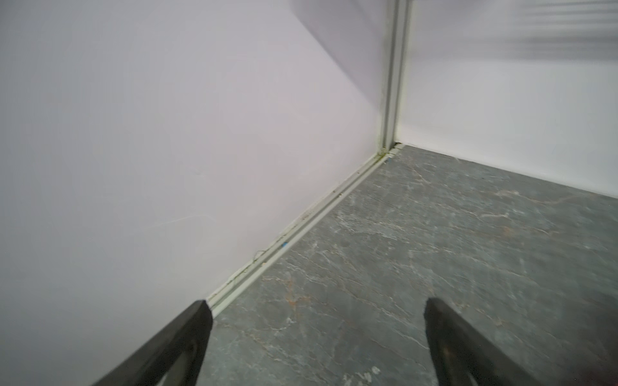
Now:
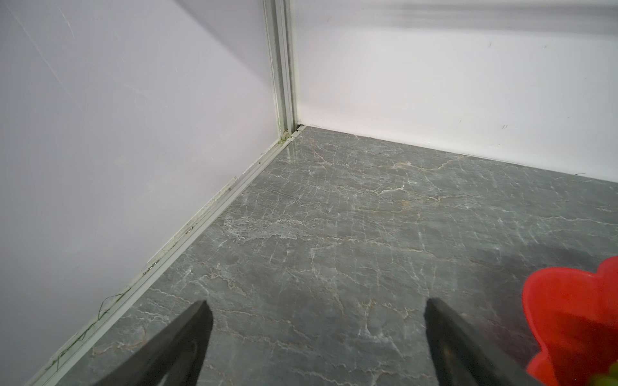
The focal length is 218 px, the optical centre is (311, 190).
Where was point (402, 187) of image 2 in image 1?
[505, 214]
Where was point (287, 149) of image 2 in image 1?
[386, 164]
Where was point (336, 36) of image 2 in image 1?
[449, 68]
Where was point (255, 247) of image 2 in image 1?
[362, 239]
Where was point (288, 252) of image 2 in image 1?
[389, 248]
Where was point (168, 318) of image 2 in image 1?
[304, 272]
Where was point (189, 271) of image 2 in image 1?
[315, 245]
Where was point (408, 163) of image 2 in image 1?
[516, 192]
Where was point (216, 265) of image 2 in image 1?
[334, 245]
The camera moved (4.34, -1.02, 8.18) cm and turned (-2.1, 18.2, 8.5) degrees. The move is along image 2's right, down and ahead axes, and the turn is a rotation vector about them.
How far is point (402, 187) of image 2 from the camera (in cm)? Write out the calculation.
Same point in image 1: (505, 214)
Lens distortion: small
Corrected for the turn = (505, 214) rotated by (2.1, -18.2, -8.5) degrees = (406, 183)
Shift in x = 406 - 402 = 4 px, too small to triangulate
Estimated depth ≈ 31.4 cm
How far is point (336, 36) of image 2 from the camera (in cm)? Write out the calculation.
Same point in image 1: (449, 68)
Lens distortion: small, but non-square pixels can throw off triangulation
Estimated depth ≈ 37.7 cm
